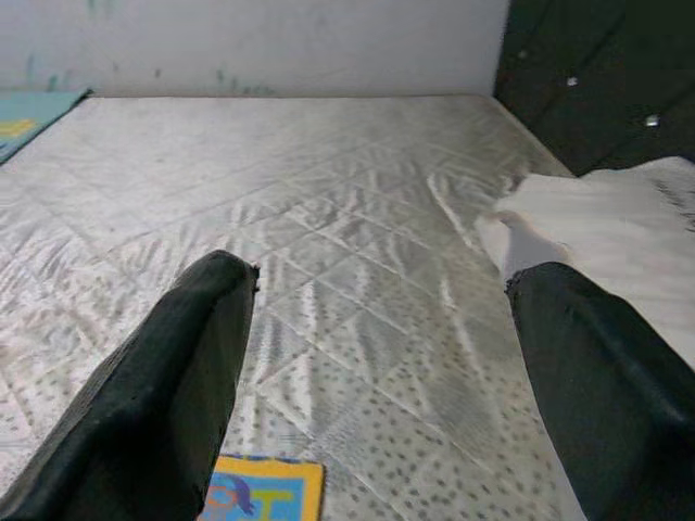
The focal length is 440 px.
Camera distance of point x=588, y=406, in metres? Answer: 0.074 m
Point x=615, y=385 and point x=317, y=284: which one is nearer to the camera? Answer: point x=615, y=385
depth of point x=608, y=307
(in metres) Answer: 0.075 m
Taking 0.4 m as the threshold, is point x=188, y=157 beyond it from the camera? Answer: yes
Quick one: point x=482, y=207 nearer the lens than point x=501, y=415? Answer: no
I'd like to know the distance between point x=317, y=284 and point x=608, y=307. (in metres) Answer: 0.605 m
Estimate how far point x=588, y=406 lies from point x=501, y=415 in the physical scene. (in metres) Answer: 0.480 m
